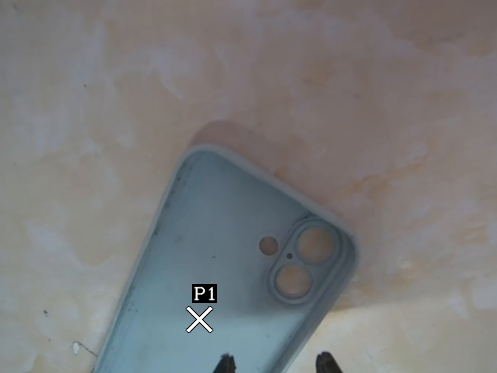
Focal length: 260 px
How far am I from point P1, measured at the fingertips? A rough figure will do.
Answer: 4 cm.
